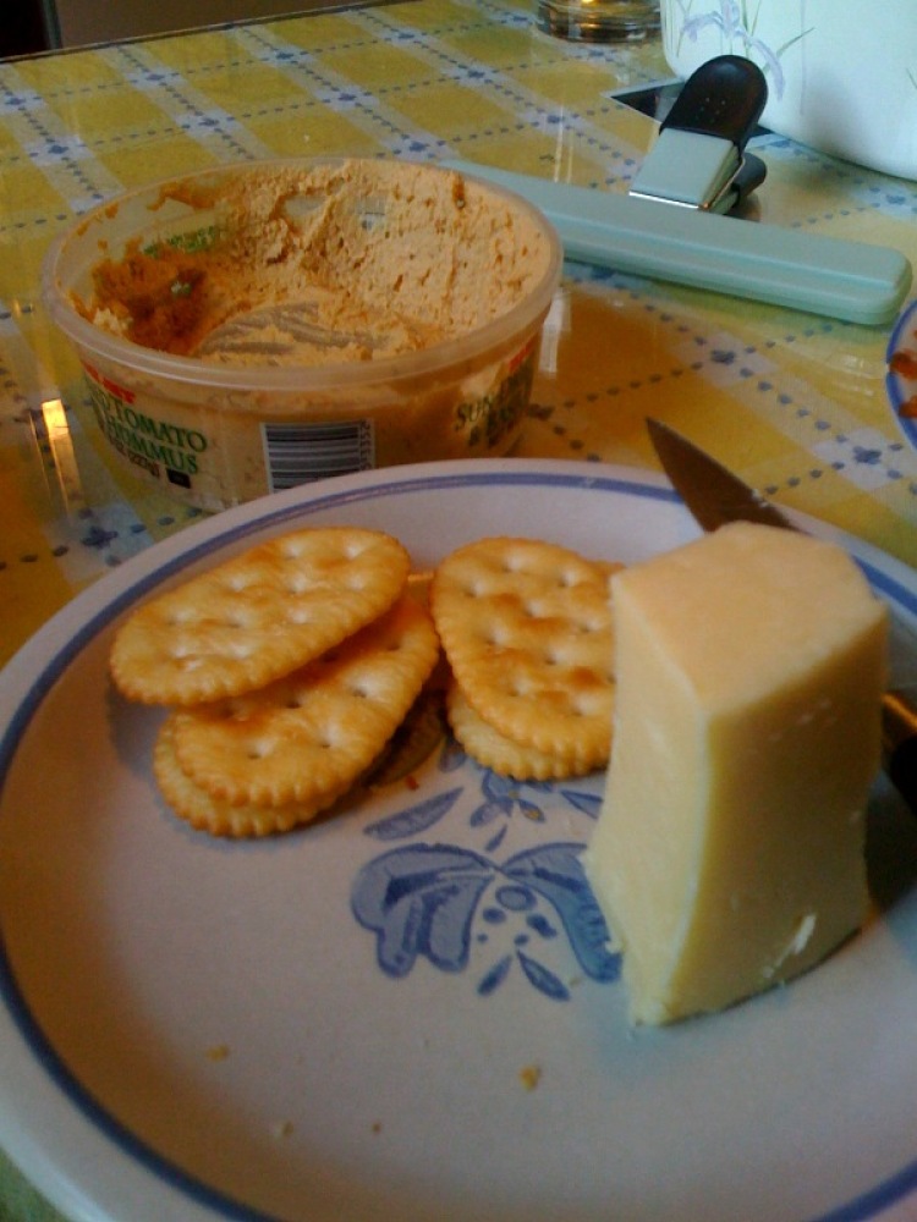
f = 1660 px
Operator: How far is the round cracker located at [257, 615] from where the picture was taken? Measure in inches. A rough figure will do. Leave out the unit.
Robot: 12
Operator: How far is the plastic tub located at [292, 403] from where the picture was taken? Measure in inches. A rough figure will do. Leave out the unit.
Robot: 13
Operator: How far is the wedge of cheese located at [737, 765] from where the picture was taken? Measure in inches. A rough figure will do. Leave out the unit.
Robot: 9
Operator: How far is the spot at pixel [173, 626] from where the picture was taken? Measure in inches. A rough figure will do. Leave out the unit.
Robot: 12
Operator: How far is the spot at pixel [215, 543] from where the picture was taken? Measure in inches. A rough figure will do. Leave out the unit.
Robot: 13
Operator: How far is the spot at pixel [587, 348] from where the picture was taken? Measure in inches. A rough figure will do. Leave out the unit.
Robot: 16
